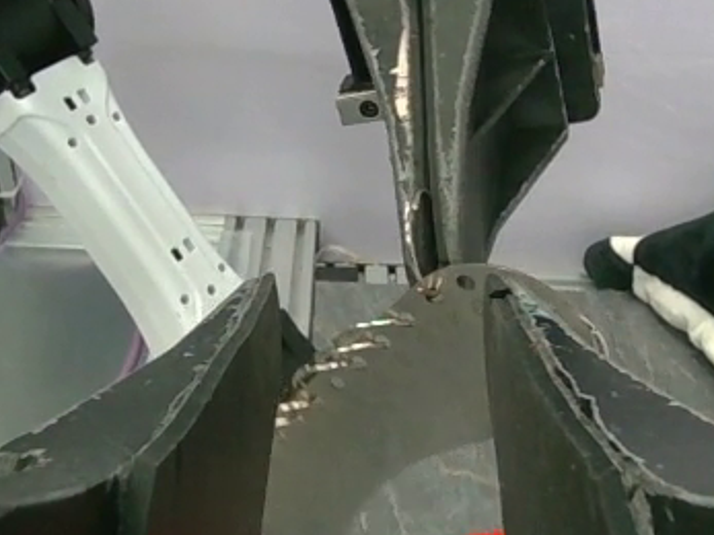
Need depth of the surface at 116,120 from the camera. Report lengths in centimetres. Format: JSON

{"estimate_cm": 51.6}

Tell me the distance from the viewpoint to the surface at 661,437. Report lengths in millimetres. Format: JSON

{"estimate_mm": 82}

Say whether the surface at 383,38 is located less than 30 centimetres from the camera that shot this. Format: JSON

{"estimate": true}

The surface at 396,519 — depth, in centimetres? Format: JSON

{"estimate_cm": 63.1}

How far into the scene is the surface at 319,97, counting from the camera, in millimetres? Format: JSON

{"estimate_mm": 795}

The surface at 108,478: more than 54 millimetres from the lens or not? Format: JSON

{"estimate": true}

